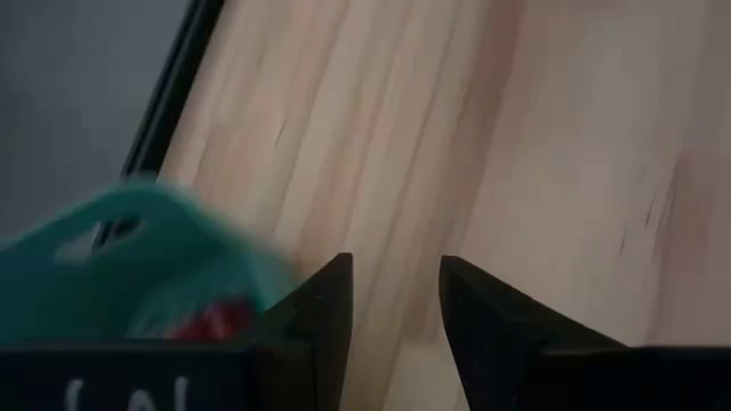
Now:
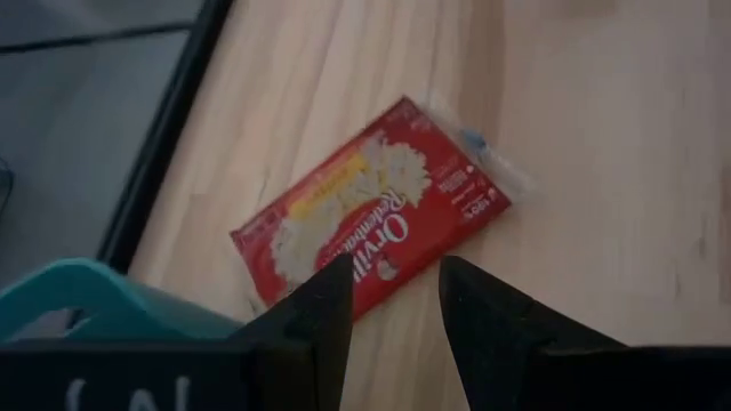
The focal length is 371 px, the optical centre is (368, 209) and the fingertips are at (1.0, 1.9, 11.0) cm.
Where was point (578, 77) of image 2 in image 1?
[584, 61]
